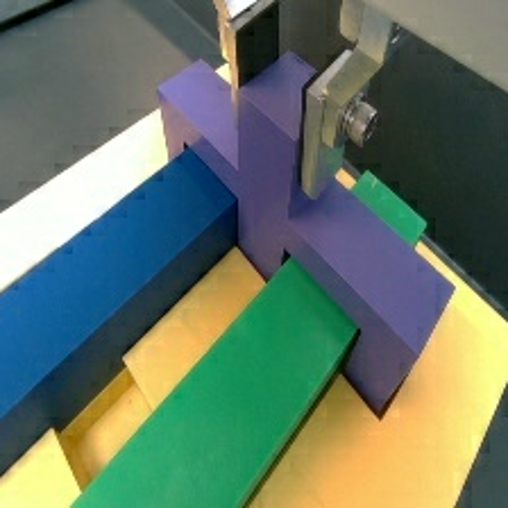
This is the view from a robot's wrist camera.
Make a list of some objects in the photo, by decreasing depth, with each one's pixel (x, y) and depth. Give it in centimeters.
green bar: [368, 189], 18.3 cm
light wooden board: [187, 332], 16.8 cm
green bar: [212, 443], 12.4 cm

